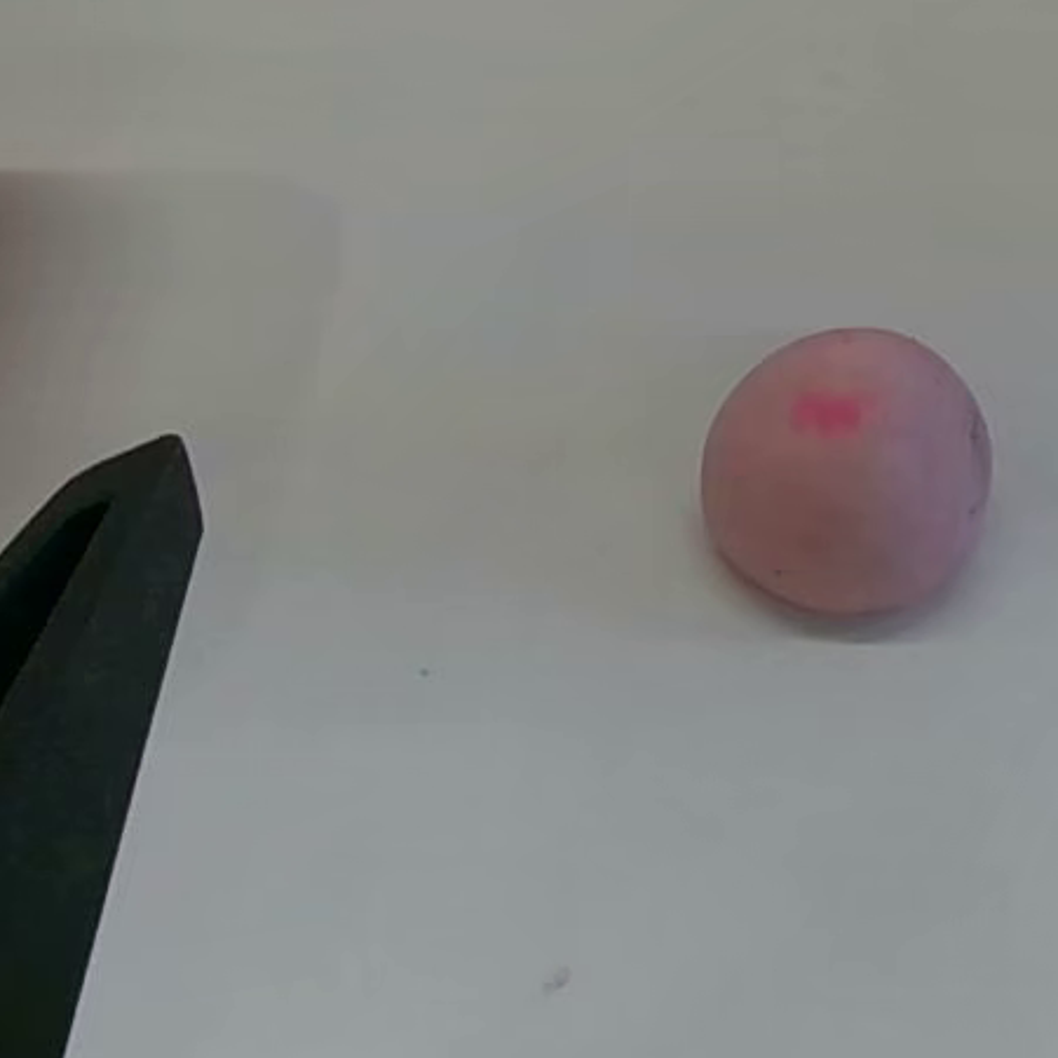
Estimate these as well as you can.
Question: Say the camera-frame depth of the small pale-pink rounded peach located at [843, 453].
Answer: 28.2 centimeters

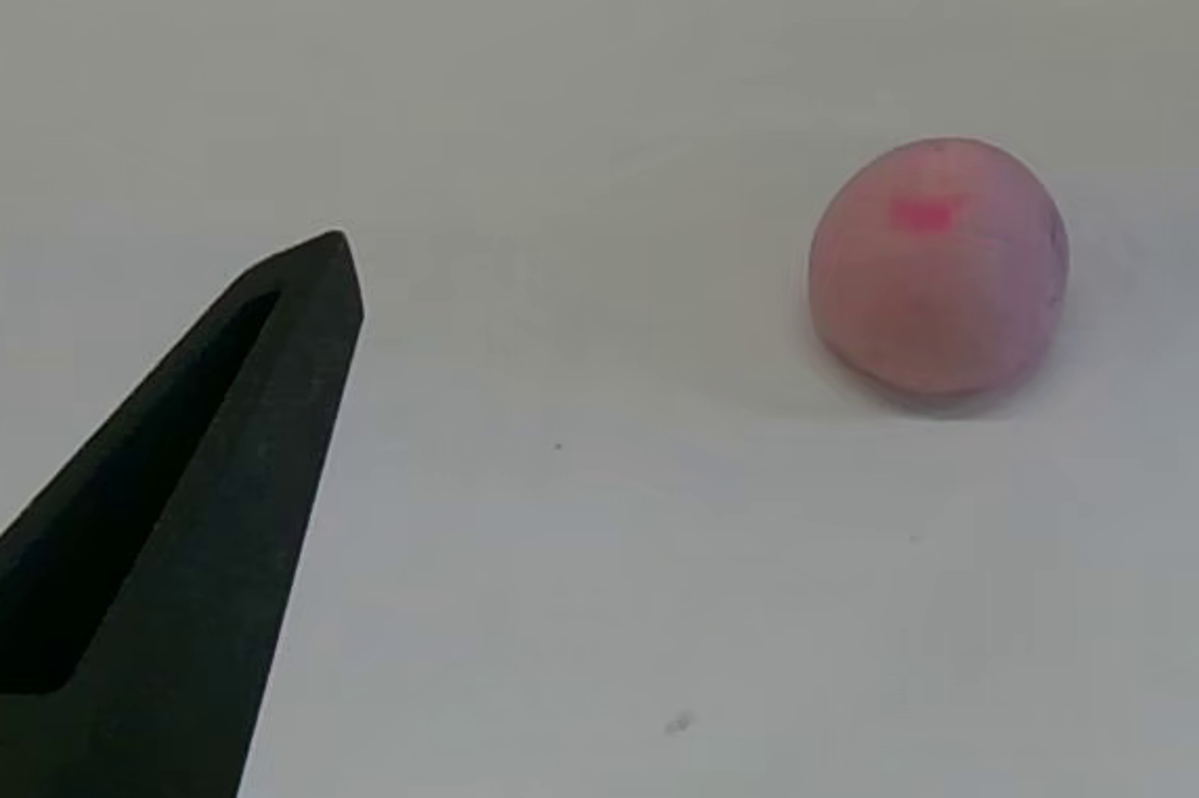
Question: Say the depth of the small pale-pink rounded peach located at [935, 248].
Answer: 28.1 centimeters

